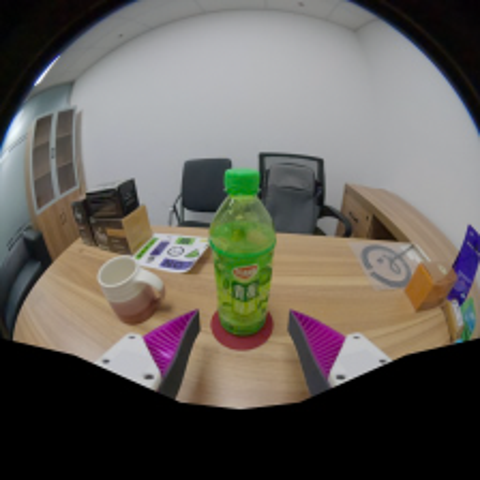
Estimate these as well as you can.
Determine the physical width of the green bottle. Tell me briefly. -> Around 5.1 centimetres across.
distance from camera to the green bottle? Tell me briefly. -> 15.3 centimetres.
